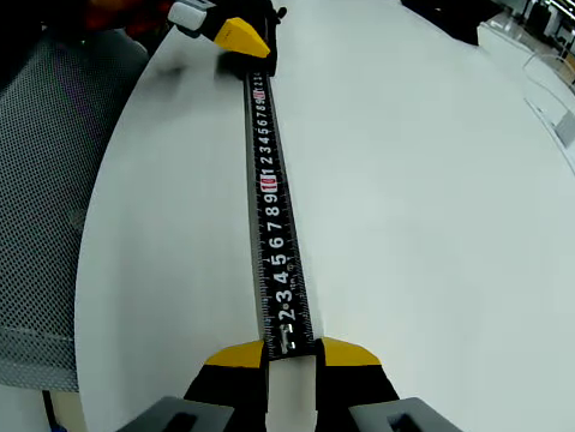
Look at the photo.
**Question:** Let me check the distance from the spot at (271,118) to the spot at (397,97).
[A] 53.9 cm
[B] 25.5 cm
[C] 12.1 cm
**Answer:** [C] 12.1 cm

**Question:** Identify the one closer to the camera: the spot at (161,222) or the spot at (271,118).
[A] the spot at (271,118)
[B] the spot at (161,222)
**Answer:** [B] the spot at (161,222)

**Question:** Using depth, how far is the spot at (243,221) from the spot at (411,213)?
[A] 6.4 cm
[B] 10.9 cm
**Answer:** [B] 10.9 cm

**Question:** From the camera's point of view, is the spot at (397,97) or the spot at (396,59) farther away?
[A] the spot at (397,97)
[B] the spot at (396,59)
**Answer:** [B] the spot at (396,59)

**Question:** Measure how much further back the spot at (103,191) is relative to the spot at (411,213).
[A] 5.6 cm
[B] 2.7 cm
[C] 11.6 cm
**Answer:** [B] 2.7 cm

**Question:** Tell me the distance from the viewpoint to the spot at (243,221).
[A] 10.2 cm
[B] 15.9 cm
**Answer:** [B] 15.9 cm

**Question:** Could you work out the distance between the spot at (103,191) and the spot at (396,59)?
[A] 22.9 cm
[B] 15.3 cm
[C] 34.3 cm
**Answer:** [C] 34.3 cm

